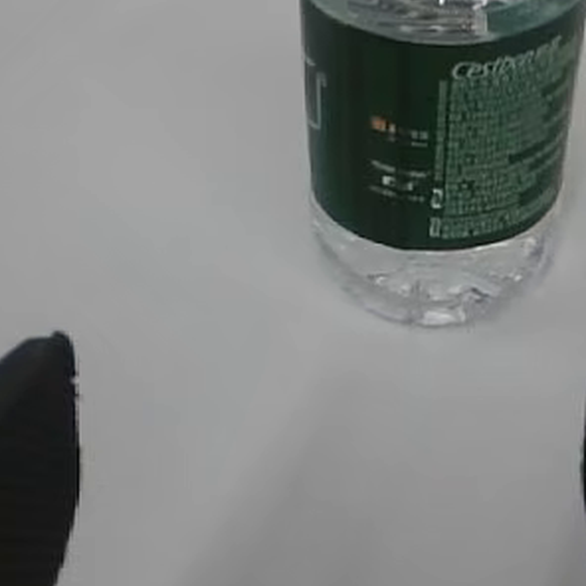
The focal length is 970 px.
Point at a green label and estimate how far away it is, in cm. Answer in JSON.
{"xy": [436, 139], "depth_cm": 19.2}
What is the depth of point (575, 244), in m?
0.25
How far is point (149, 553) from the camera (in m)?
0.19
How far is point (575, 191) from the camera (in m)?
0.27
